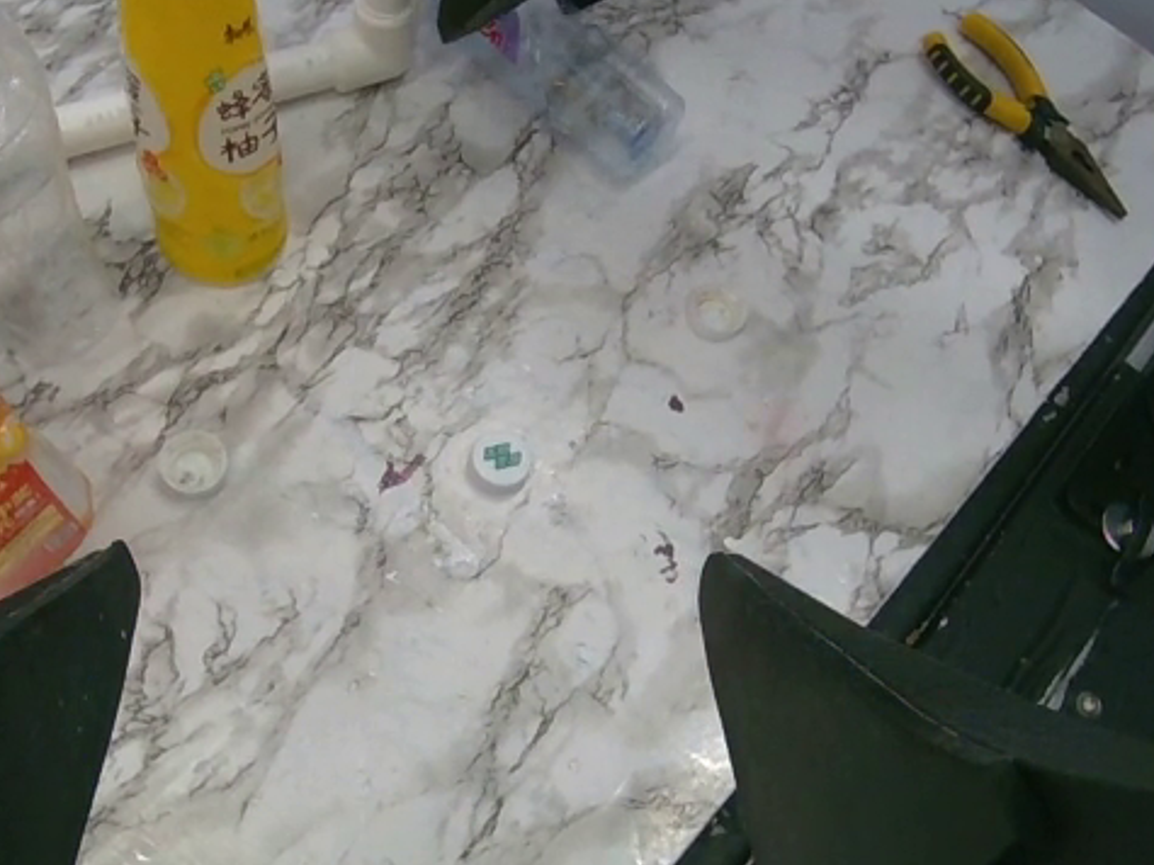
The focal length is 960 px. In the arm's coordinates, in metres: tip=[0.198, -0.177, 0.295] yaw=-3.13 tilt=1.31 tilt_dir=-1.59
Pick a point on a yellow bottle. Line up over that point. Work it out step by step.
Yellow bottle: pixel (200, 91)
Spot straight below the gripper: (367, 777)
Offset right in the image ≈ -0.077 m
Offset up in the image ≈ 0.236 m
Image right, in the arm's axes = (cos(yaw), sin(yaw)) = (cos(-3.13), sin(-3.13)) = (-1.000, -0.012)
Image up, in the arm's axes = (-sin(yaw), cos(yaw)) = (0.012, -1.000)
Move = offset right * image right + offset up * image up = -0.077 * (-1.000, -0.012) + 0.236 * (0.012, -1.000) = (0.080, -0.235) m
Goal = tip + move = (0.198, -0.177) + (0.080, -0.235) = (0.278, -0.412) m
Length of the move = sqrt(0.080^2 + (-0.235)^2) = 0.248 m
Lined up before moving (within 0.02 m)? 0.248 >= 0.02, so no
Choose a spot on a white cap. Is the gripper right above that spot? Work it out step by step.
White cap: pixel (504, 455)
Spot straight below the gripper: (367, 777)
Offset right in the image ≈ 0.060 m
Offset up in the image ≈ 0.146 m
Image right, in the arm's axes = (cos(yaw), sin(yaw)) = (cos(-3.13), sin(-3.13)) = (-1.000, -0.012)
Image up, in the arm's axes = (-sin(yaw), cos(yaw)) = (0.012, -1.000)
Move = offset right * image right + offset up * image up = 0.060 * (-1.000, -0.012) + 0.146 * (0.012, -1.000) = (-0.058, -0.147) m
Goal = tip + move = (0.198, -0.177) + (-0.058, -0.147) = (0.140, -0.324) m
Length of the move = sqrt((-0.058)^2 + (-0.147)^2) = 0.158 m
Lined up (within 0.02 m)? 0.158 >= 0.02, so no
